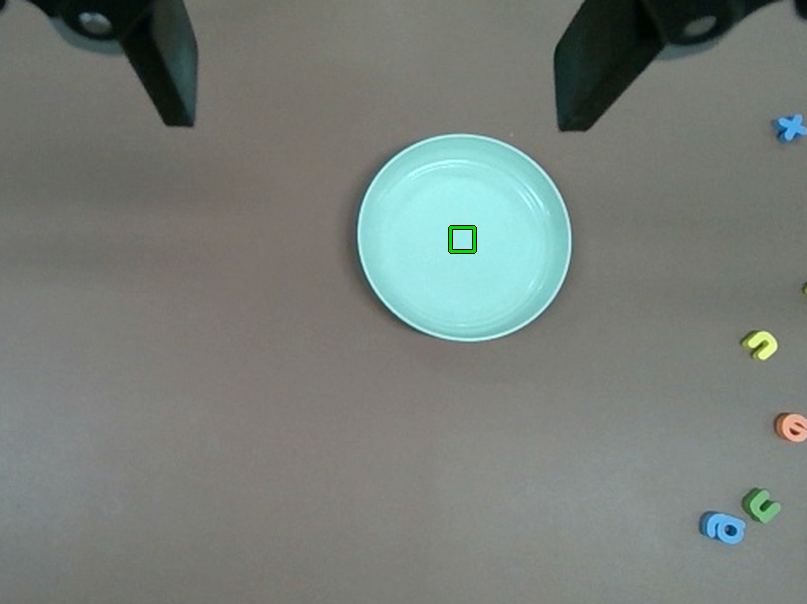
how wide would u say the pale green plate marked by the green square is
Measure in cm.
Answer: 19.9
